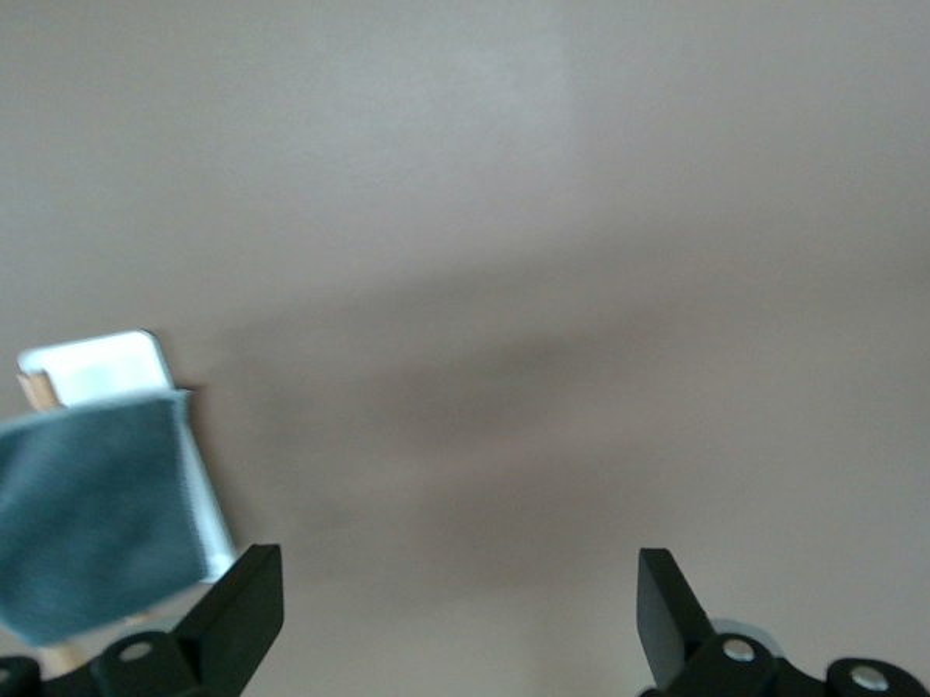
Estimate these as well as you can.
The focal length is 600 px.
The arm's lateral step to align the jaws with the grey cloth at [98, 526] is 28.8 centimeters to the left.
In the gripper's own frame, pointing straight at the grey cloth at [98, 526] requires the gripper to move down.
